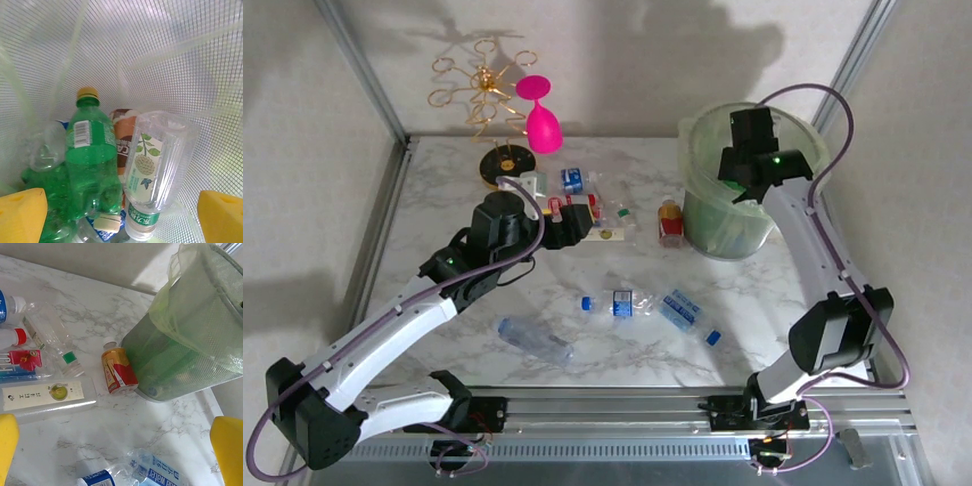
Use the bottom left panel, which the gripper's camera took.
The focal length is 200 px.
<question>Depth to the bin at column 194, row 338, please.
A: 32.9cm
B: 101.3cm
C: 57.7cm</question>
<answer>A</answer>
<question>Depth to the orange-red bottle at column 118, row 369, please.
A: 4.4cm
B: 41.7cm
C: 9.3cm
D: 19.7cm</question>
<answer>B</answer>
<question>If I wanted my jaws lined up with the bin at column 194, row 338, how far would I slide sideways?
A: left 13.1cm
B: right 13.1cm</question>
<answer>B</answer>
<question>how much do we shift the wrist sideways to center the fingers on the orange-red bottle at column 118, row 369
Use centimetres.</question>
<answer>Right 0.7cm.</answer>
